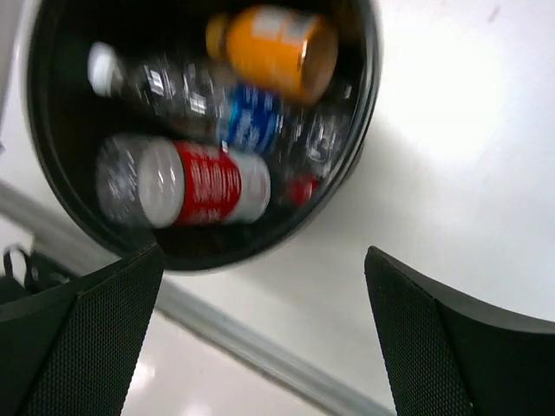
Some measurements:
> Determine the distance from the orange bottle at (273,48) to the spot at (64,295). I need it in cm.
About 24.8 centimetres, straight-line.
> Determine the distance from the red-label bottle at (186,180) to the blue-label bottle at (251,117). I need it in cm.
About 9.5 centimetres, straight-line.
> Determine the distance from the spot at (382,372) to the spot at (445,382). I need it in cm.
About 41.1 centimetres, straight-line.
